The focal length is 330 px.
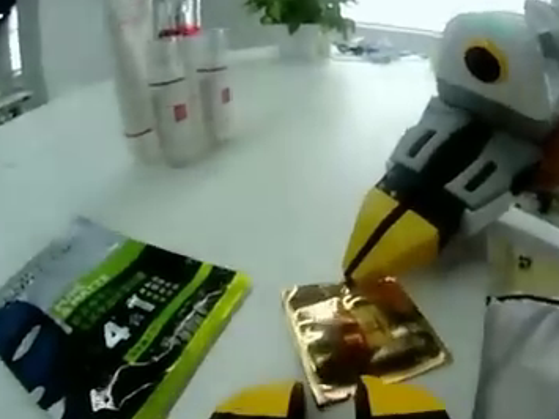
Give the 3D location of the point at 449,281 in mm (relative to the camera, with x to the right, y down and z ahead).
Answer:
(93, 39, 165)

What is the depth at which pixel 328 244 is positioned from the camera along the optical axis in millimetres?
198

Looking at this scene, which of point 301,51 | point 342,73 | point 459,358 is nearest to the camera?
point 459,358

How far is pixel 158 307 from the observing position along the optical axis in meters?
0.155

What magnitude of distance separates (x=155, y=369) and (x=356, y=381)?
8.4 centimetres

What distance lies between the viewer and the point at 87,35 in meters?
2.138

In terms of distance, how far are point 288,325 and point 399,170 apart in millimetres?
104

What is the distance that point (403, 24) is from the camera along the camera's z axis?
2.007 m

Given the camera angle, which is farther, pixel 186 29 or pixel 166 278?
pixel 186 29

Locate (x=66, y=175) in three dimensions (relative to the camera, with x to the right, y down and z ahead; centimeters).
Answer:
(-23.5, -4.0, 31.4)

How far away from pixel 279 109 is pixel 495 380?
42.7 centimetres

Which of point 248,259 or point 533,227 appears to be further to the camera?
point 533,227

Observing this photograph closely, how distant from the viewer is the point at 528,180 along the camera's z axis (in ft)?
0.489

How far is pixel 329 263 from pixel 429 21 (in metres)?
2.407

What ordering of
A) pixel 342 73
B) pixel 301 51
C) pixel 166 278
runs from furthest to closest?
1. pixel 301 51
2. pixel 342 73
3. pixel 166 278

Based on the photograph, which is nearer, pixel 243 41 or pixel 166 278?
pixel 166 278

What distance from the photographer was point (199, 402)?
0.373 feet

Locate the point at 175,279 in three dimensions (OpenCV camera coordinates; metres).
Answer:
(-0.057, 0.037, 0.172)

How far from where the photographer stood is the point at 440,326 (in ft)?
0.455

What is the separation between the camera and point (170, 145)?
28.9 cm

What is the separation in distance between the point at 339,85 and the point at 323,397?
630mm

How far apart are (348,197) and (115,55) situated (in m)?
0.241

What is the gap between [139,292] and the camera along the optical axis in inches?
6.45
